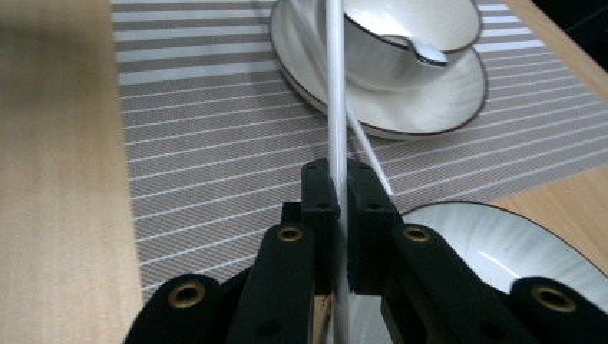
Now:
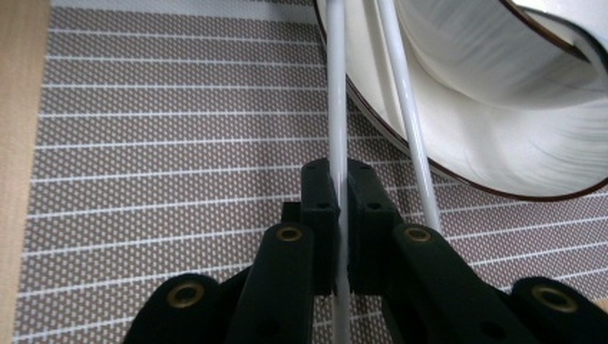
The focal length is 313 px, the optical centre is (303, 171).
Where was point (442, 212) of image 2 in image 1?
[384, 163]
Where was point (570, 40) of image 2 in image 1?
[403, 44]
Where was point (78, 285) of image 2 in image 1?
[168, 232]
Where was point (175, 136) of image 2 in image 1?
[207, 144]
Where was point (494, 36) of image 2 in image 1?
[371, 49]
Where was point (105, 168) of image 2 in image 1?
[169, 167]
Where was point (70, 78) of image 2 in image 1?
[138, 121]
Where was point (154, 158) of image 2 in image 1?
[197, 157]
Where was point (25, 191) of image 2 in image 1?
[126, 185]
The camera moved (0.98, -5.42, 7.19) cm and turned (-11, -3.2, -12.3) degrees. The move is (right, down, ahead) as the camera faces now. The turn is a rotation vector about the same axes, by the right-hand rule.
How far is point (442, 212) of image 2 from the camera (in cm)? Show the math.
Same point in image 1: (384, 163)
Lens distortion: small
Without the rotation = (384, 163) rotated by (11, 3.2, 12.3) degrees = (411, 122)
Disparity in y = 122 - 212 = -90 px
Pixels from centre = 122 - 171 = -49 px
Depth = (focal length * move down - pixels from centre * move ahead) / disparity = (313 * (-5.42) - (-49) * 7.19) / (-90) = (-1696.46 - (-352.31)) / (-90) = -1344.15 / (-90) = 14.9 cm
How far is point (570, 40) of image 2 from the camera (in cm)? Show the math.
Same point in image 1: (403, 44)
Lens distortion: small
Without the rotation = (403, 44) rotated by (11, 3.2, 12.3) degrees = (469, -6)
Disparity in x = 469 - 570 = -101 px
Pixels from centre = 469 - 303 = 166 px
Depth = (focal length * move right - pixels from centre * move ahead) / disparity = (313 * 0.98 - 166 * 7.19) / (-101) = (306.74 - 1193.54) / (-101) = -886.8 / (-101) = 8.8 cm
